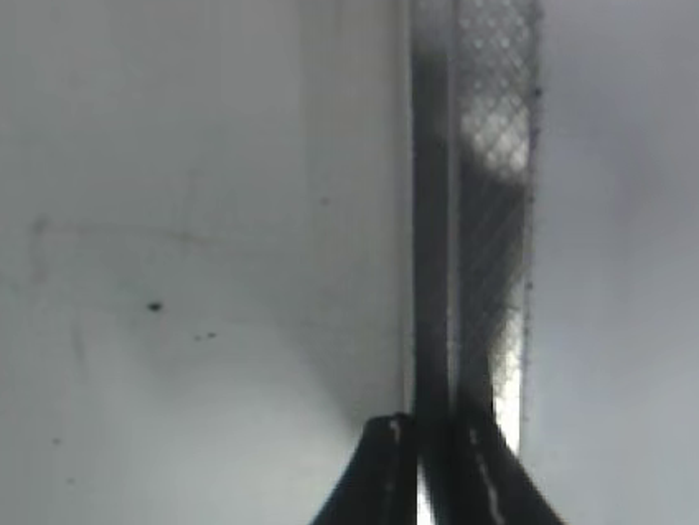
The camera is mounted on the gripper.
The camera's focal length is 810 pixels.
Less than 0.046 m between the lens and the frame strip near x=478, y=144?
nope

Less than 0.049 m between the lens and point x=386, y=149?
nope

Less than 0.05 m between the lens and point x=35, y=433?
nope

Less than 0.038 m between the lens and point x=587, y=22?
nope

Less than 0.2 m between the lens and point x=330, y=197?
yep

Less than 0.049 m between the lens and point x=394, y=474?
nope

